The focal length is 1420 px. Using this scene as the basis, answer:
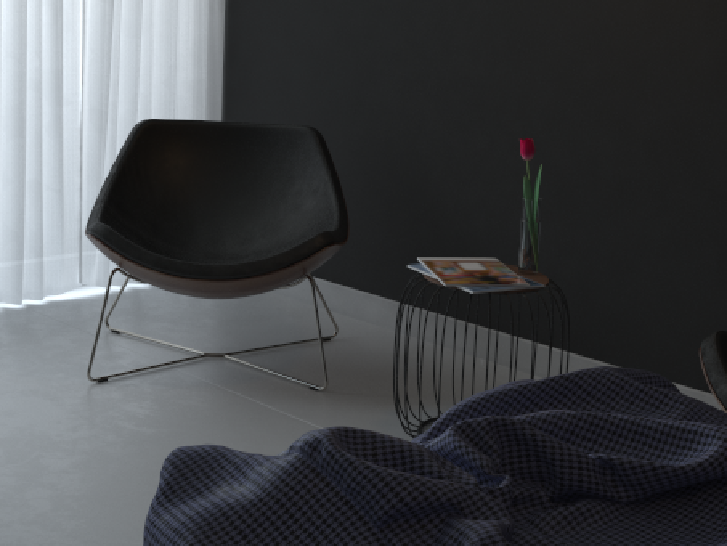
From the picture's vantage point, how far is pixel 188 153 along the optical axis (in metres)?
4.56

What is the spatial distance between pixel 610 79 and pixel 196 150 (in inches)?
53.8

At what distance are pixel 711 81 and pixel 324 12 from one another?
5.06 feet

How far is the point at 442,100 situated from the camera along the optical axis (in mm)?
4495

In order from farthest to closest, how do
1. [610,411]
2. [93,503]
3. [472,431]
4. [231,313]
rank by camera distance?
[231,313], [93,503], [610,411], [472,431]

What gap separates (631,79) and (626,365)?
82 cm

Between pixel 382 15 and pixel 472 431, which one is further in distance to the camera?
pixel 382 15

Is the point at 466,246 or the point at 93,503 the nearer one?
the point at 93,503

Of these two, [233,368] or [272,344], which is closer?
[233,368]

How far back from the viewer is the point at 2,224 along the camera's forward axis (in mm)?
4787

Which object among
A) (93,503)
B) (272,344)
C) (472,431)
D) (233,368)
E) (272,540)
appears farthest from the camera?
(272,344)

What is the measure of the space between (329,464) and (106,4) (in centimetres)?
340

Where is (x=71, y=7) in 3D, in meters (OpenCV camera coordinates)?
(-1.00, -0.91, 4.76)

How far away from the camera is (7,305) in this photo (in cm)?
485

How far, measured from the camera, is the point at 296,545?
1700 millimetres

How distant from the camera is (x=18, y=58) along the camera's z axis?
4.64m

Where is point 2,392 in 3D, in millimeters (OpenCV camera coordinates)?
(-1007, 332, 3946)

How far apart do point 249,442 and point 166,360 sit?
2.45 ft

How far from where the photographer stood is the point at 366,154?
4776 mm

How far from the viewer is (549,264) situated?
14.0 feet

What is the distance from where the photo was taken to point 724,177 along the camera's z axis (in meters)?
3.80

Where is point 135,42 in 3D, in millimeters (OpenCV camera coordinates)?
(-805, -813, 4943)

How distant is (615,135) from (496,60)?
0.49 m
